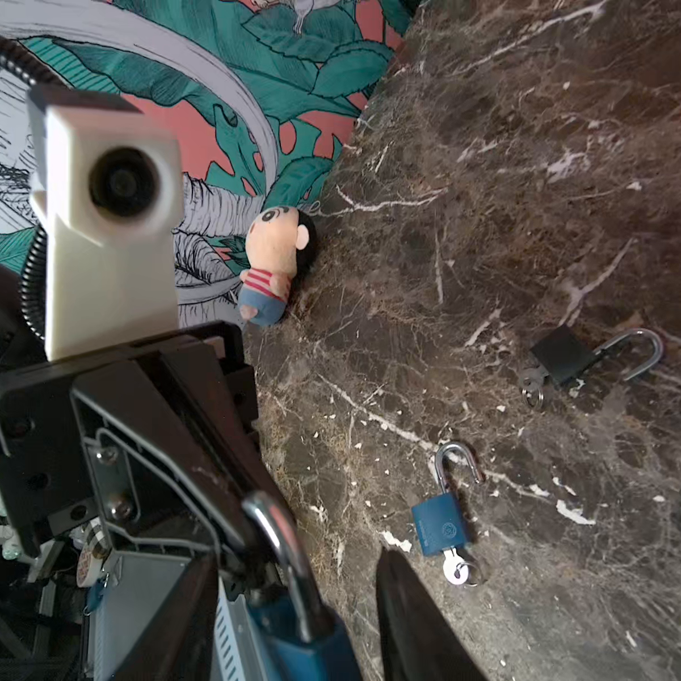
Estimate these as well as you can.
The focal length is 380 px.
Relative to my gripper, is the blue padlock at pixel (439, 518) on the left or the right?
right

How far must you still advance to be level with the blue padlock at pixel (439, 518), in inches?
about 5.6 in

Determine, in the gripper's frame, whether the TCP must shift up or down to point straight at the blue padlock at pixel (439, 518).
down

